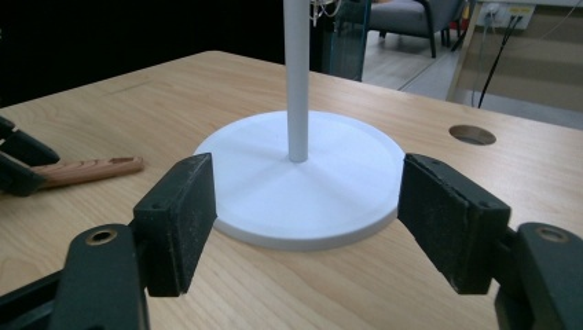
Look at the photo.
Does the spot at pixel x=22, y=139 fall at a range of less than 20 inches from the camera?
yes
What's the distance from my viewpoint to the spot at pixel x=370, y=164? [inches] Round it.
11
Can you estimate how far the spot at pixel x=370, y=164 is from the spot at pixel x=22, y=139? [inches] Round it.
12
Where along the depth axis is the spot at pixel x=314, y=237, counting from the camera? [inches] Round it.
8
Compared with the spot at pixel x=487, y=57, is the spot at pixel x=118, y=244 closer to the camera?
yes
